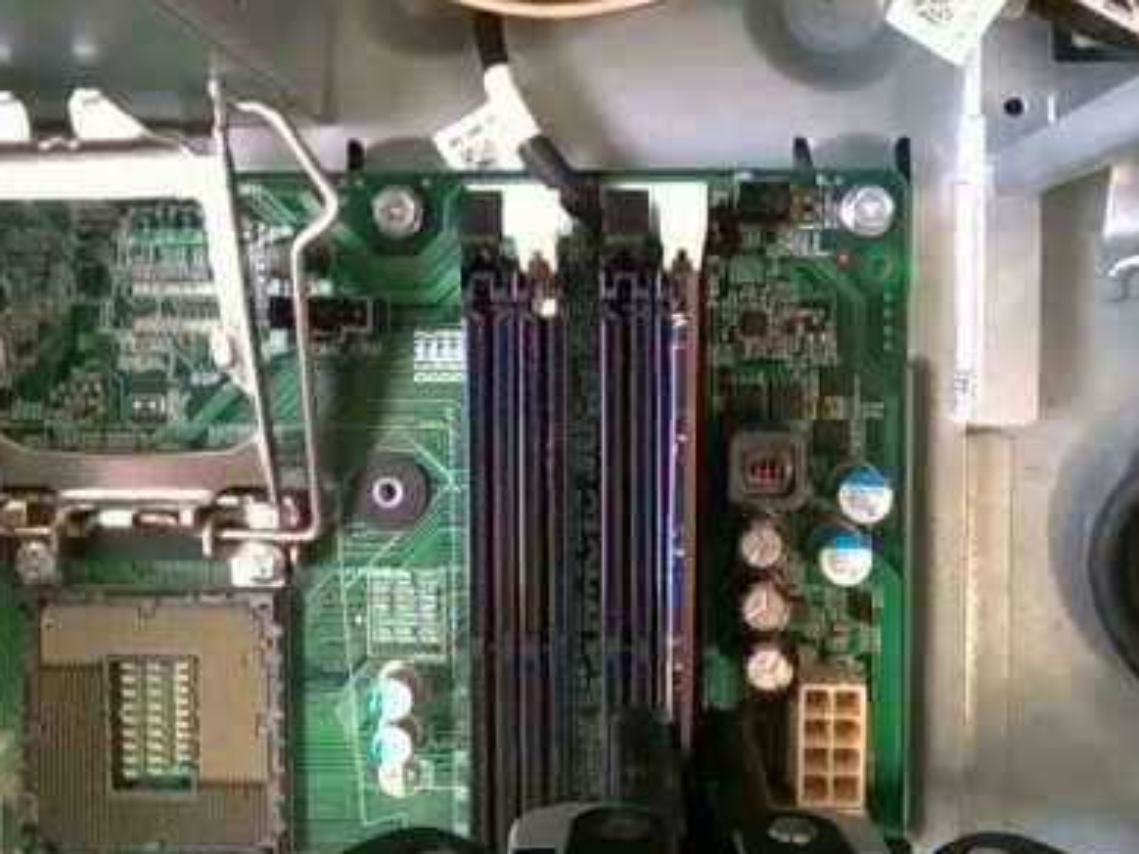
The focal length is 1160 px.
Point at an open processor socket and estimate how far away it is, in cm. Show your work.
Position in the image: (148, 708)
Opposite edges: (30, 726), (280, 726)
Size in pixels = 280 − 30 = 250 px
Actual size ≈ 4.0 cm
Distance from the camera = focal length × actual size / size in pixels = 1160 × 4.0 / 250 = 18.6 cm
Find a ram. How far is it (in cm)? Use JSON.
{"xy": [688, 553], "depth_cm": 16.5}
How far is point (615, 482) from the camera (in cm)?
17.0
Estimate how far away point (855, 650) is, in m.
0.18
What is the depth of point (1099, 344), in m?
0.19
